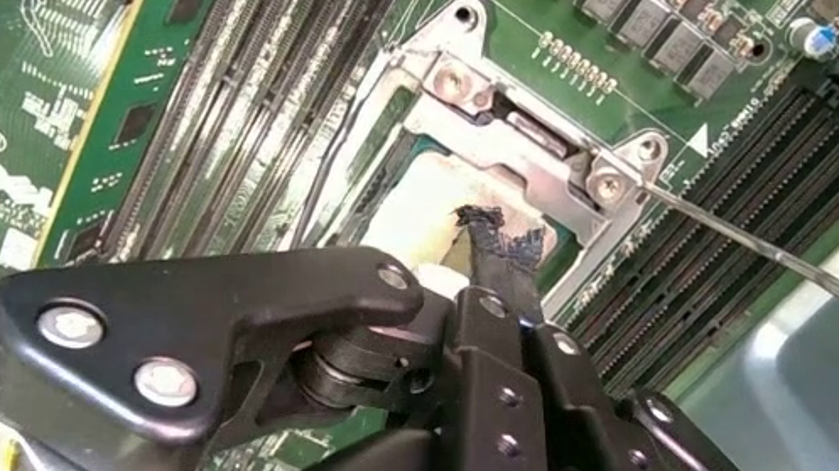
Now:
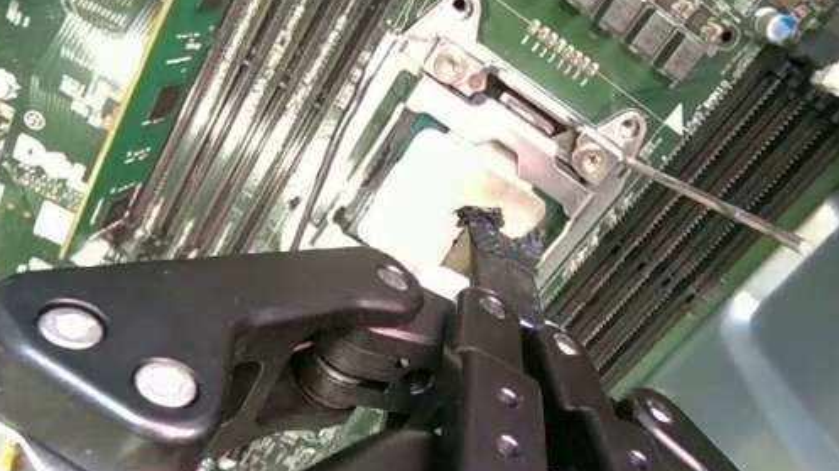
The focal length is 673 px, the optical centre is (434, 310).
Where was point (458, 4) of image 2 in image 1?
[461, 14]
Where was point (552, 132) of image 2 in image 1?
[565, 154]
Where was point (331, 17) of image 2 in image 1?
[320, 29]
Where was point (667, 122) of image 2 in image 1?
[690, 143]
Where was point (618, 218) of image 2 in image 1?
[635, 246]
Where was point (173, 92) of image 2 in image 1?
[144, 112]
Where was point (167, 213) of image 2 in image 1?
[144, 241]
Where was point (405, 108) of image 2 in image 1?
[403, 129]
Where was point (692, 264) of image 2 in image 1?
[715, 295]
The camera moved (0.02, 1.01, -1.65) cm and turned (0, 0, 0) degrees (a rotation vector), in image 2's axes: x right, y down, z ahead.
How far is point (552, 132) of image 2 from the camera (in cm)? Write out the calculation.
In image 1: (565, 154)
Lens distortion: small
Without the rotation = (565, 154) rotated by (0, 0, 0) degrees = (565, 154)
Parallax in y = 154 - 132 = 22 px
Pixels from centre = 154 - 310 = -156 px
Depth = (focal length * move down - pixels from centre * move ahead) / parallax = (673 * 1.01 - (-156) * (-1.65)) / 22 = (679.73 - 257.4) / 22 = 422.33 / 22 = 19.2 cm
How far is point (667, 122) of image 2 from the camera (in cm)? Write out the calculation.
In image 1: (690, 143)
Lens distortion: small
Without the rotation = (690, 143) rotated by (0, 0, 0) degrees = (690, 143)
Parallax in x = 690 - 667 = 23 px
Pixels from centre = 690 - 434 = 256 px
Depth = (focal length * move right - pixels from centre * move ahead) / parallax = (673 * 0.02 - 256 * (-1.65)) / 23 = (13.46 - (-422.4)) / 23 = 435.86 / 23 = 19.0 cm
